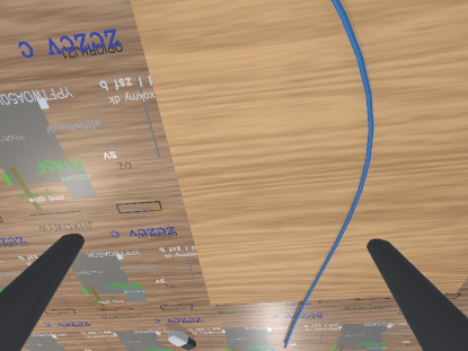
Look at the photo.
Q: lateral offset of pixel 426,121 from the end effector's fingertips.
right 13.5 centimeters
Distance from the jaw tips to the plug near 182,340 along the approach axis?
about 9.9 centimeters
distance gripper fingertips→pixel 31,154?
about 19.2 centimeters
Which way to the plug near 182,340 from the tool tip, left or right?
left
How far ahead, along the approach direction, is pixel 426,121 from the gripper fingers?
about 11.0 centimeters
